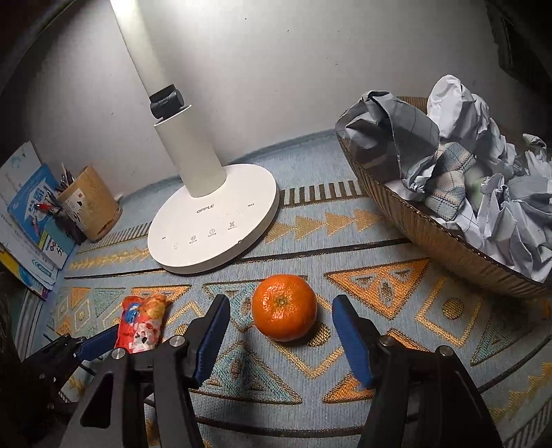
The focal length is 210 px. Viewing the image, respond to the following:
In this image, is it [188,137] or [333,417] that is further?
[188,137]

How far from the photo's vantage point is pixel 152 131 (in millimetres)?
241

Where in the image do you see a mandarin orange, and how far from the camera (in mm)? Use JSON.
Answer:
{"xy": [284, 307], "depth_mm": 113}

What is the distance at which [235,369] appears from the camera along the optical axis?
0.121m

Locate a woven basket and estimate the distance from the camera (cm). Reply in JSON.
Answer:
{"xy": [414, 221], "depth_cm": 8.3}

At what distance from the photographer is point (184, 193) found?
0.820 feet

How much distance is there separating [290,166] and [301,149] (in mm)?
32

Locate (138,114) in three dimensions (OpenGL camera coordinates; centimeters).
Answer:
(-20.4, 18.8, -21.6)

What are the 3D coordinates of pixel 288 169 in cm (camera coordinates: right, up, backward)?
(1.2, 9.3, -25.3)

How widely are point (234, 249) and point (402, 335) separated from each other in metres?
0.141

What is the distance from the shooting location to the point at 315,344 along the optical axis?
0.122m

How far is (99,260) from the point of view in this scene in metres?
0.250

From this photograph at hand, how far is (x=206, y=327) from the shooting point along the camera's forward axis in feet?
0.287

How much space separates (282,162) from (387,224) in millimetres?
159

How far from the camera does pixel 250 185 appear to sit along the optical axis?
8.60 inches

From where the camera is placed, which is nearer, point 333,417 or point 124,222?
point 333,417

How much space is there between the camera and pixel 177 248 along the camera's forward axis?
18.5cm

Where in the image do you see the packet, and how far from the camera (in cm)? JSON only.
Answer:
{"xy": [140, 322], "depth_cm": 13.7}

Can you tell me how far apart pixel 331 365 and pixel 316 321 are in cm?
3.1

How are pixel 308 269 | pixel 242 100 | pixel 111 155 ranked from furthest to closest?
pixel 111 155 → pixel 242 100 → pixel 308 269
